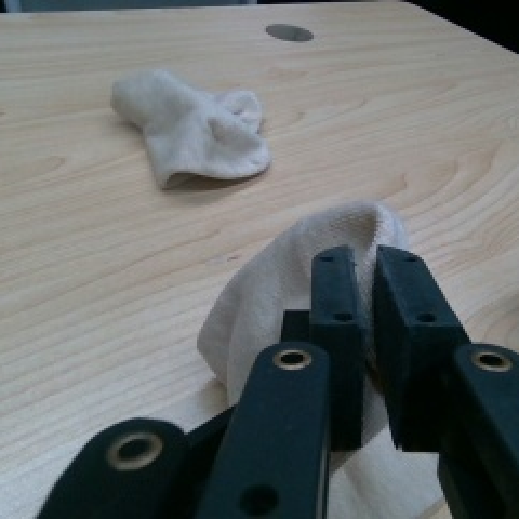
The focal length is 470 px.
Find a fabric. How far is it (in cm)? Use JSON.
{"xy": [197, 124], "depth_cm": 25.2}
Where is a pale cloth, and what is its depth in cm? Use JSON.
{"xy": [383, 483], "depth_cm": 16.1}
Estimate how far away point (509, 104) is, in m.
0.427
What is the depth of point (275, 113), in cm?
34.6
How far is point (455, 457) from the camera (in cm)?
7.4
